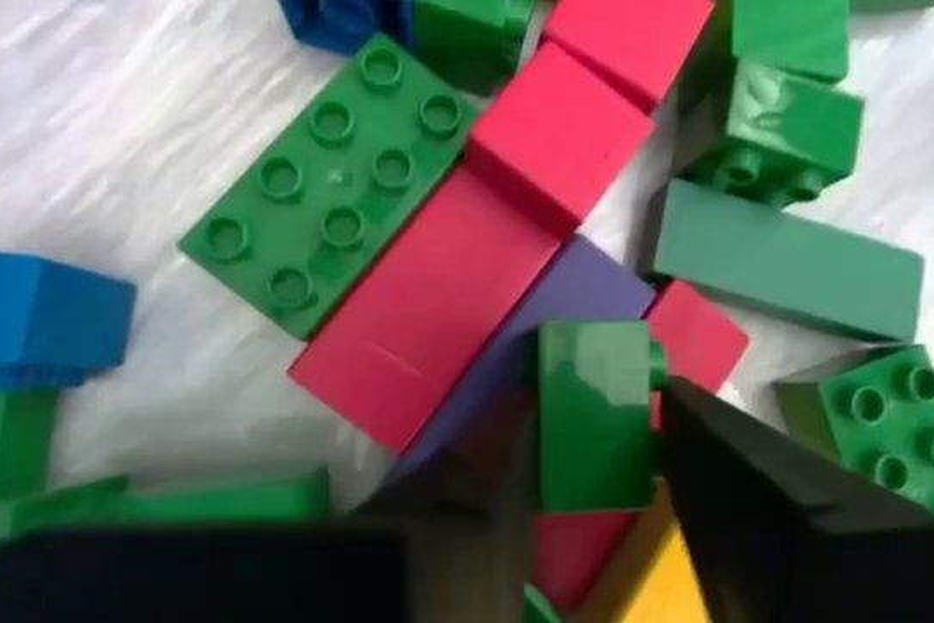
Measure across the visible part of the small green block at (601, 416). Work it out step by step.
True span ≈ 3.2 cm
Edges: (601, 322), (601, 511)
Apparent span = 511 - 322 = 189 px
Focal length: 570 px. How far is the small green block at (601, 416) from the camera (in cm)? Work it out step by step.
Distance from the camera = focal length · true span / apparent span = 570 · 3.2 / 189 = 9.7 cm
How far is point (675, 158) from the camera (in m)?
0.149
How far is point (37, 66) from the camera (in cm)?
13.1
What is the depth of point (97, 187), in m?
0.130
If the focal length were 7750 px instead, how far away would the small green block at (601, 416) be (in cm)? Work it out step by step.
Distance from the camera = focal length · true span / apparent span = 7750 · 3.2 / 189 = 131.2 cm
